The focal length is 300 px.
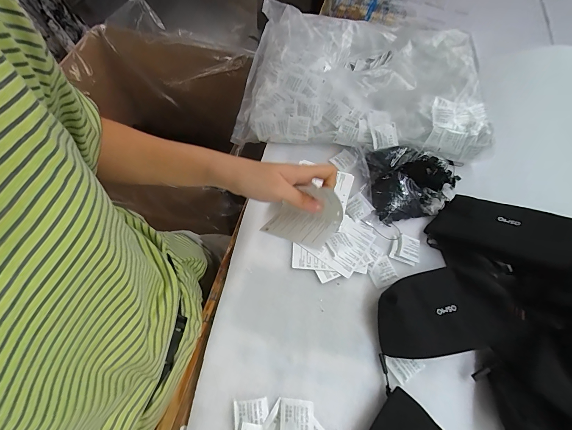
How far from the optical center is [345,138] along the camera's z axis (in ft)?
1.781

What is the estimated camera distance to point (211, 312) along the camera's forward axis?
0.419 metres

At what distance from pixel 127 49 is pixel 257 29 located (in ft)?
4.585

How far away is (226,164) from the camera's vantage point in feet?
1.079

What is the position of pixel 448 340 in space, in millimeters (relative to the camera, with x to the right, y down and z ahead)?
(210, 162, 401)

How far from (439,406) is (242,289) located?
29.5cm

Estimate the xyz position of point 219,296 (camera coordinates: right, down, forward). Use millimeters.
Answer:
(-95, 116, 429)

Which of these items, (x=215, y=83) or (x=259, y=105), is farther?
(x=215, y=83)

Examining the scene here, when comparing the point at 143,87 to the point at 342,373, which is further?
the point at 143,87

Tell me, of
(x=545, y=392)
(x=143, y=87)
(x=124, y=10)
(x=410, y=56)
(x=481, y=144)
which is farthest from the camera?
(x=143, y=87)

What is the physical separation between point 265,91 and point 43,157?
44.5 cm

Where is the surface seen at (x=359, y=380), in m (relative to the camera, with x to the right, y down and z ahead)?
(0.094, 0.211, 0.393)

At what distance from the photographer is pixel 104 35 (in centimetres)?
95.8

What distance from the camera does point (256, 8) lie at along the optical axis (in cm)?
208.1

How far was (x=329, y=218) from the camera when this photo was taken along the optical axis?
0.345 meters

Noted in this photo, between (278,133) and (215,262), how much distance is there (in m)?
0.260

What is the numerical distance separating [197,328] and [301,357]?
141 mm

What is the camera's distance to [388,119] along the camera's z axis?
53.5 centimetres

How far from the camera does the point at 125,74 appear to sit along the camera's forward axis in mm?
1036

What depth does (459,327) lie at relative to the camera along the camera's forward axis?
407 mm

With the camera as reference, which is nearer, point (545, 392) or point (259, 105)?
point (545, 392)

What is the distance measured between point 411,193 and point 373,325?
223 millimetres

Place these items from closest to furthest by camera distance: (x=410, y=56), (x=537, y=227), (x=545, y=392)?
(x=545, y=392)
(x=537, y=227)
(x=410, y=56)
